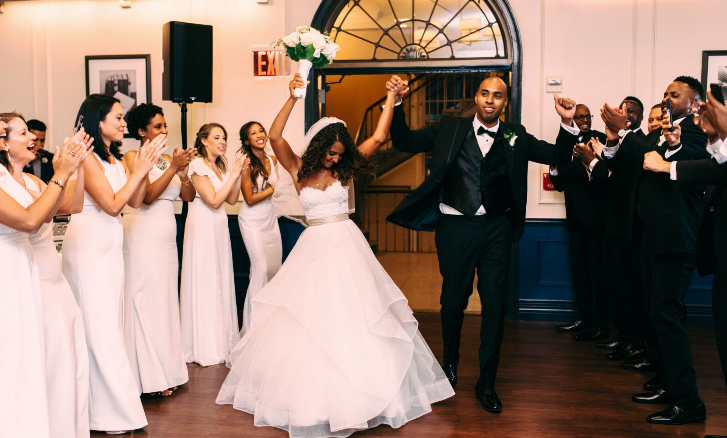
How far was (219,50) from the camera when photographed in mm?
6238

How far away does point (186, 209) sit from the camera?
541 centimetres

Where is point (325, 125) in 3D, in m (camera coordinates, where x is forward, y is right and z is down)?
(3.71, -0.23, -0.56)

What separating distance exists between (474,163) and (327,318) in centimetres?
129

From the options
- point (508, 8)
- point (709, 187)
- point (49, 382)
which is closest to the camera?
point (49, 382)

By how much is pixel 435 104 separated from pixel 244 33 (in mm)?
6587

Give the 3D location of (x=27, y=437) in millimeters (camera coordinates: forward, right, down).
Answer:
(2545, -1378, 896)

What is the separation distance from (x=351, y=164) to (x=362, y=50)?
2.69m

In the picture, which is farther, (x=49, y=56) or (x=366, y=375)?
(x=49, y=56)

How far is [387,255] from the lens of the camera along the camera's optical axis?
35.1ft

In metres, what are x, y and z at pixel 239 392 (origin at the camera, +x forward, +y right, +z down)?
(3.60, -0.72, 1.01)

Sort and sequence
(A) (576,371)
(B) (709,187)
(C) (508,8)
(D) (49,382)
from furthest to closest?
(C) (508,8), (A) (576,371), (B) (709,187), (D) (49,382)

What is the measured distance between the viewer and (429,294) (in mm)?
7113

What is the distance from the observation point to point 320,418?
125 inches

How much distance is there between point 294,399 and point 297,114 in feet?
11.6

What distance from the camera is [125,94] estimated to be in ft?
20.7

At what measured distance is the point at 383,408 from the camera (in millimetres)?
3225

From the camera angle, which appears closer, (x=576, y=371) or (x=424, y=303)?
(x=576, y=371)

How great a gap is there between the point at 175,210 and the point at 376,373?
392 cm

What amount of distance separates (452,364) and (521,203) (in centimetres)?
114

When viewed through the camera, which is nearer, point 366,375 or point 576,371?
point 366,375

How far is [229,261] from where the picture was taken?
4820mm

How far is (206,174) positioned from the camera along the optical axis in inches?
185
